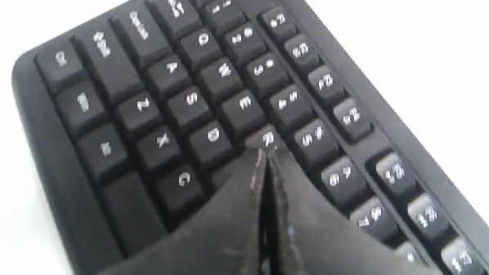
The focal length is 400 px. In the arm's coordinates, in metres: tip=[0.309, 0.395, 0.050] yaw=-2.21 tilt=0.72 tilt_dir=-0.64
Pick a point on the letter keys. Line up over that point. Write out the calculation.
Letter keys: at (190, 101)
Where the gripper would land: (260, 213)
Offset right in the picture ≈ -0.031 m
Offset up in the picture ≈ 0.045 m
Picture right, in the arm's axes = (cos(yaw), sin(yaw)) = (cos(-2.21), sin(-2.21)) = (-0.597, -0.803)
Picture up, in the arm's axes = (-sin(yaw), cos(yaw)) = (0.803, -0.597)
Move = offset right * picture right + offset up * picture up = -0.031 * (-0.597, -0.803) + 0.045 * (0.803, -0.597) = (0.055, -0.002) m
Target = tip + move = (0.309, 0.395) + (0.055, -0.002) = (0.364, 0.393) m
Distance to move = sqrt(0.055^2 + (-0.002)^2) = 0.055 m
Already lined up (within 0.02 m)? 0.055 >= 0.02, so no
